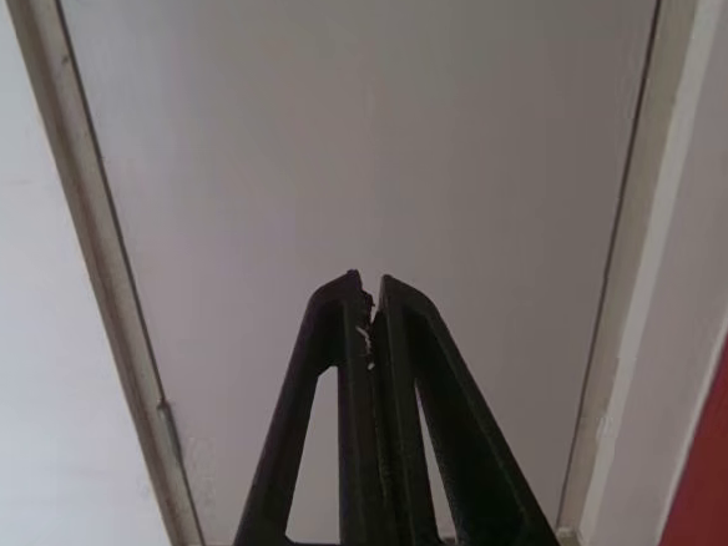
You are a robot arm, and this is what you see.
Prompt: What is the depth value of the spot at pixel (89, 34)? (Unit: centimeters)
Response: approximately 69.7 centimeters

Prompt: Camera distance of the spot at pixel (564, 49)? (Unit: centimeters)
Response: approximately 73.4 centimeters

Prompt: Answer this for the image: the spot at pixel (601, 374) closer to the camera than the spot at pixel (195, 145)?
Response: no

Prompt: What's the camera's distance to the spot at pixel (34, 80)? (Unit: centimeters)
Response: approximately 68.9 centimeters

